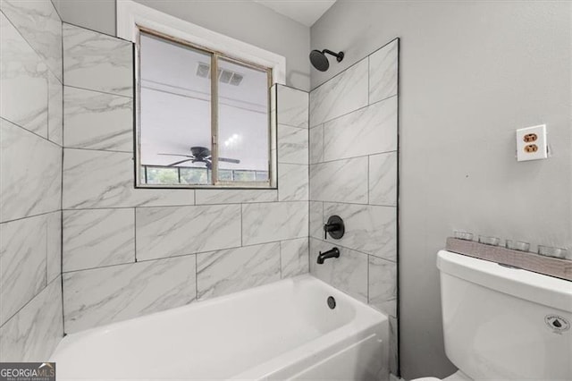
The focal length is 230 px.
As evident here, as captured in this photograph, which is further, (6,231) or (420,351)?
(420,351)

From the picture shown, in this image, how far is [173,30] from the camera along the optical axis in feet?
4.78

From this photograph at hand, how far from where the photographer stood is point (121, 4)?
1.30 meters

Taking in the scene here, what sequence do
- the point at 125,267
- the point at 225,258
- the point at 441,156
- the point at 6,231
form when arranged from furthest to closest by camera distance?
the point at 225,258, the point at 125,267, the point at 441,156, the point at 6,231

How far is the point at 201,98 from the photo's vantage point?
5.44ft

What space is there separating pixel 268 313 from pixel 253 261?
39 cm

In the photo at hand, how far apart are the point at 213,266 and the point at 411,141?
1412mm

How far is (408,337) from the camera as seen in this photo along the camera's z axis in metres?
1.24

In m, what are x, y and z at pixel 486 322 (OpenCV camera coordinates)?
(0.70, 0.46, 0.81)

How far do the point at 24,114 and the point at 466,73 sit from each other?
1744mm

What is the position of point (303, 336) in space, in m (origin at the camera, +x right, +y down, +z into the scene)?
(0.12, 1.03, 1.65)

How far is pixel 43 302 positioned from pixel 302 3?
2.29 m

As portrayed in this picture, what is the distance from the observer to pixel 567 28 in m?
0.76

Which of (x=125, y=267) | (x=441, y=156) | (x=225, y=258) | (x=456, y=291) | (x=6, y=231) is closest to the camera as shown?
(x=6, y=231)

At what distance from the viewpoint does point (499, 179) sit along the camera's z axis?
912mm

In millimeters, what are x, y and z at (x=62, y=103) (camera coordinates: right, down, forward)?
(-1120, -436, 1170)

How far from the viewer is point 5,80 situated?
739 millimetres

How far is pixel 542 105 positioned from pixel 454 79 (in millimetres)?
346

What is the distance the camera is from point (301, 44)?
6.38 feet

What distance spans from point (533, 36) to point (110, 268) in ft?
7.00

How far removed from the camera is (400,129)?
1268 mm

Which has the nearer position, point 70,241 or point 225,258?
point 70,241

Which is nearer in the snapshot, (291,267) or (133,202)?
(133,202)
